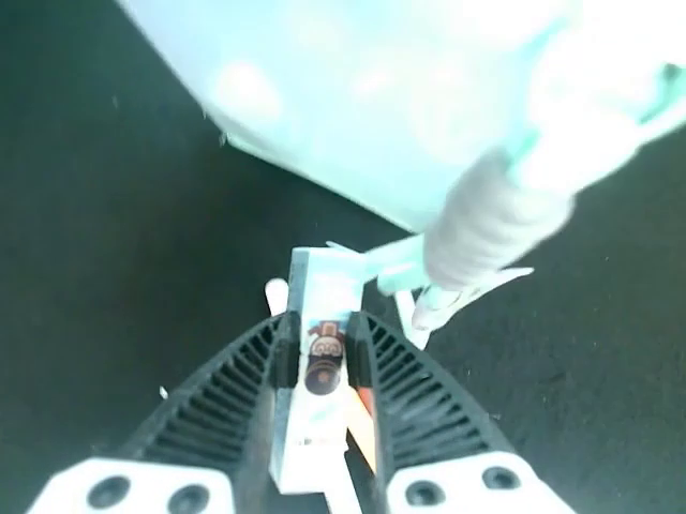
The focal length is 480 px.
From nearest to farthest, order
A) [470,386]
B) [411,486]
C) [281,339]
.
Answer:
[411,486], [281,339], [470,386]

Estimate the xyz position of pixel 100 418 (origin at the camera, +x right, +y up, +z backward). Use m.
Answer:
(-0.112, -0.071, -0.213)

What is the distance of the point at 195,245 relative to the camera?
0.812 ft

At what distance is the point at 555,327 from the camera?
0.264 metres

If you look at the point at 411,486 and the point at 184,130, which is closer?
the point at 411,486

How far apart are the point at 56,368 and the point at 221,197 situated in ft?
0.364

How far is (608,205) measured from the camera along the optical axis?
0.975ft

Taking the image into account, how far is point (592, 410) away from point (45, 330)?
0.882 feet

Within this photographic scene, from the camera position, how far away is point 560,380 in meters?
0.253

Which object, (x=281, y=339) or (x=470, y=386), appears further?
(x=470, y=386)

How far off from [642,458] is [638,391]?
34 mm

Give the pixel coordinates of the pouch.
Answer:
(354,87)

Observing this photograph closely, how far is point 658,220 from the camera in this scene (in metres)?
0.300

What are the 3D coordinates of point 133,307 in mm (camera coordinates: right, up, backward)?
(-106, -24, -231)

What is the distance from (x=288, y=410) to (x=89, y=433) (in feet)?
0.428

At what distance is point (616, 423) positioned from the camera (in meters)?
0.249

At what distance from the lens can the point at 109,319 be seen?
8.96 inches

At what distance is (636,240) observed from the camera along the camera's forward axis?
292mm
